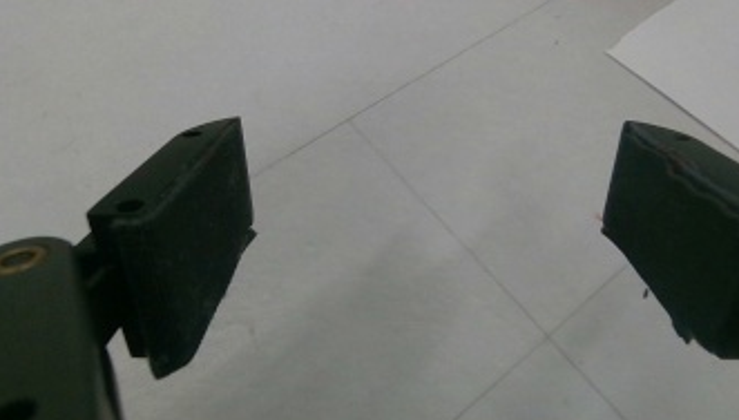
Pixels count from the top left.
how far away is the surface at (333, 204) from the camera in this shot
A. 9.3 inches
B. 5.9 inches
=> B
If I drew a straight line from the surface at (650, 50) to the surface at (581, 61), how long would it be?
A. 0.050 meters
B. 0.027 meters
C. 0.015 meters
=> B
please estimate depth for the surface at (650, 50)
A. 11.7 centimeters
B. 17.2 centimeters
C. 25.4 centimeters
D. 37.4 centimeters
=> B
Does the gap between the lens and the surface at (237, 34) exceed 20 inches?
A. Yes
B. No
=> B
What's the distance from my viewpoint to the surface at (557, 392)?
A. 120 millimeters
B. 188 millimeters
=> A
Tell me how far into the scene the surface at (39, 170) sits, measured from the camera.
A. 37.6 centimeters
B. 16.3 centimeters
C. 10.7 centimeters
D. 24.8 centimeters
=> B
